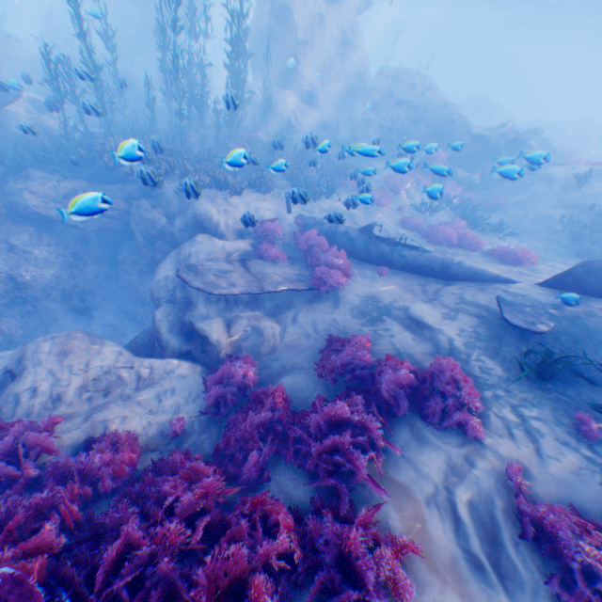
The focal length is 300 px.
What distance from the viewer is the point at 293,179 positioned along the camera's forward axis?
49.6 feet

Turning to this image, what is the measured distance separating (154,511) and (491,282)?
9359mm

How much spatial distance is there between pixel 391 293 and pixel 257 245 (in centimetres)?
512

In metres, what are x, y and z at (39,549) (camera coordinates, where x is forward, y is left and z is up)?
(3.09, 2.69, -2.55)

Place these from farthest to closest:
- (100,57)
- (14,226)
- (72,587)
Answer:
(100,57) → (14,226) → (72,587)

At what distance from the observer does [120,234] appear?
13.1m

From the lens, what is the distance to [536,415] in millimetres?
5004

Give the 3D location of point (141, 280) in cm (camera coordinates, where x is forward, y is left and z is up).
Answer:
(1308, 693, 88)

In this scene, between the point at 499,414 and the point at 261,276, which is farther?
the point at 261,276

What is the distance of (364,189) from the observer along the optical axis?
9438 millimetres

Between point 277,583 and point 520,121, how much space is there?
44841 mm

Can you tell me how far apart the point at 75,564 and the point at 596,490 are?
21.5 feet

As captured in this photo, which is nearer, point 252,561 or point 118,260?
point 252,561

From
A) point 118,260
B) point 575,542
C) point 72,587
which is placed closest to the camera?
point 72,587

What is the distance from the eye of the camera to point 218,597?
9.47ft

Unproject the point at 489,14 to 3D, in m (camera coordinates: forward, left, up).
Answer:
(39.53, -24.77, 37.62)

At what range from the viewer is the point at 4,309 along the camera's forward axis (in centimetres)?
1155

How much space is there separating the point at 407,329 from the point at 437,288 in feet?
8.18

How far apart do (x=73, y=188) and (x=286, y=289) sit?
34.7 feet

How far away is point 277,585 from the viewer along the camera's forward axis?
3277 mm

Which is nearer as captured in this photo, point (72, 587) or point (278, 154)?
point (72, 587)

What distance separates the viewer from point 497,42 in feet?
207

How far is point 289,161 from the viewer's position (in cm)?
1664
